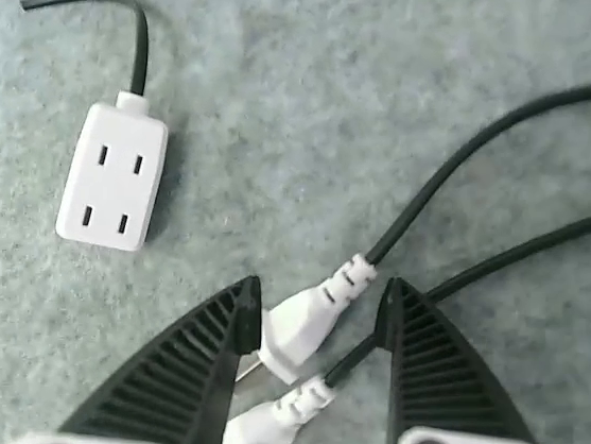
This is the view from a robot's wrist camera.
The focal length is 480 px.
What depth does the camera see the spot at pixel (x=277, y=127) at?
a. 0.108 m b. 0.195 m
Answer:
b
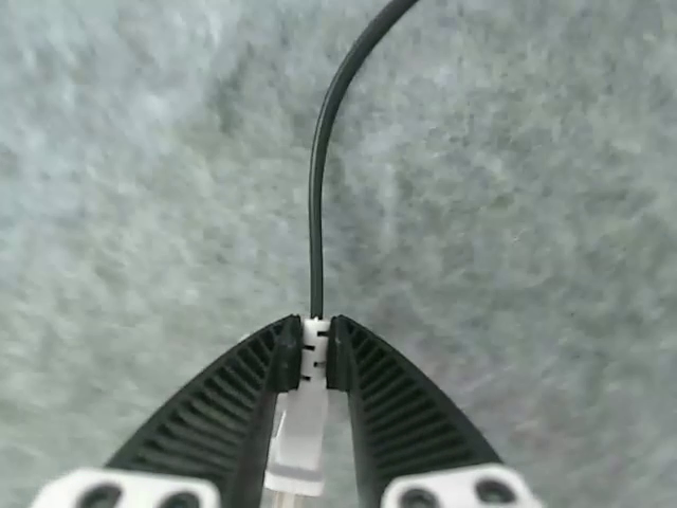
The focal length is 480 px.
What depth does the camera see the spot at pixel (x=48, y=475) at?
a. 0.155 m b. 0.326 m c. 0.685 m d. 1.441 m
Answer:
a
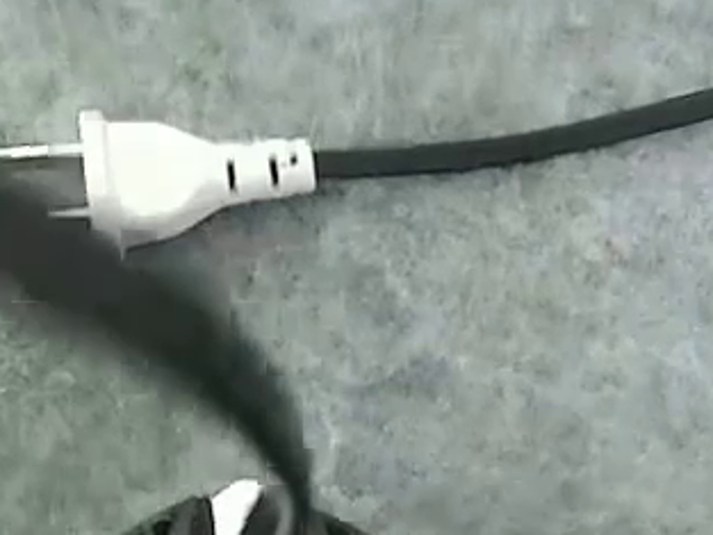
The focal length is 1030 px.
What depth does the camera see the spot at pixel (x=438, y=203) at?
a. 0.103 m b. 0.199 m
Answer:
b
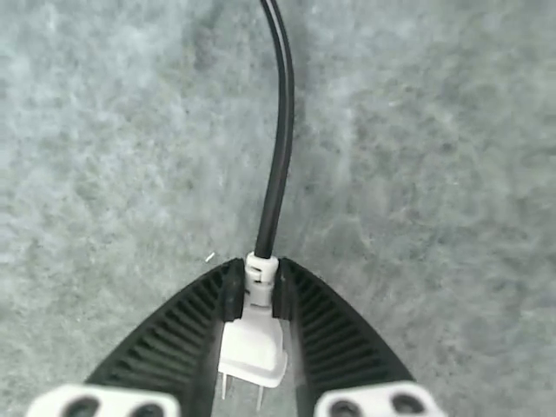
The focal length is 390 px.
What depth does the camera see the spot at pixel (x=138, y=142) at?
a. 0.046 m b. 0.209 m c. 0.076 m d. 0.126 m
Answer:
d
